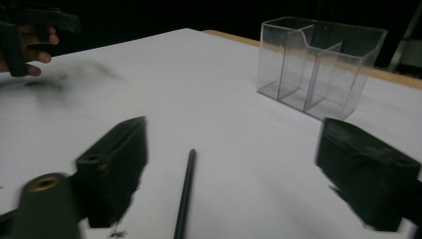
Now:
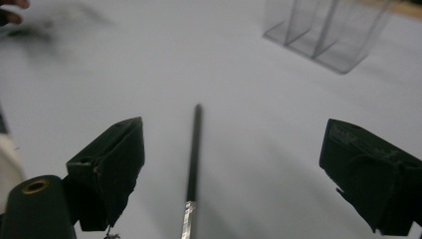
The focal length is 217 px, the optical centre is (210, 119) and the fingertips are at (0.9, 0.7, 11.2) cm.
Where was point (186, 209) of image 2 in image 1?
out of view
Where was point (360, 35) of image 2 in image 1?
[343, 91]
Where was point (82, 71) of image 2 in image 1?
[85, 115]
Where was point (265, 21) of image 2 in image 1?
[258, 80]
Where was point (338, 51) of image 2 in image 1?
[327, 106]
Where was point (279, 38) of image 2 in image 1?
[271, 94]
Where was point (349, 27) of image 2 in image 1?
[333, 86]
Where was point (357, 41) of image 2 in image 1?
[342, 98]
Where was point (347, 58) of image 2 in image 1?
[335, 111]
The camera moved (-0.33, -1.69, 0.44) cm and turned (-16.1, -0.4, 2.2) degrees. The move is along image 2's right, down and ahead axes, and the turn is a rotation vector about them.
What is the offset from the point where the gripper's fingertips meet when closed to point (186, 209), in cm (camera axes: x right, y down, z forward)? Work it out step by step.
In image 1: out of view, so can't triangulate
Depth ≈ 16.7 cm
Right of the camera = (x - centre x) · depth / focal length = (186 - 210) · 16.7 / 217 = -1.8 cm
Down from the camera = (y - centre y) · depth / focal length = (209 - 119) · 16.7 / 217 = 6.9 cm
Offset = (right, down, depth) - fingertips = (-1.8, 6.9, 16.7) - (0.9, 0.7, 11.2) = (-2.7, 6.2, 5.5) cm
Between the fingers? no
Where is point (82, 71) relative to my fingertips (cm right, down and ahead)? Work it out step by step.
In image 1: (85, 115)
Lens distortion: small, but the point shifts too little to triangulate reliably
Depth ≈ 28.6 cm
Right of the camera ≈ -17.1 cm
Down from the camera ≈ -6.4 cm
Offset = (right, down, depth) - fingertips = (-17.1, -6.4, 28.6) - (0.9, 0.7, 11.2) = (-18.0, -7.1, 17.4) cm
Between the fingers? no
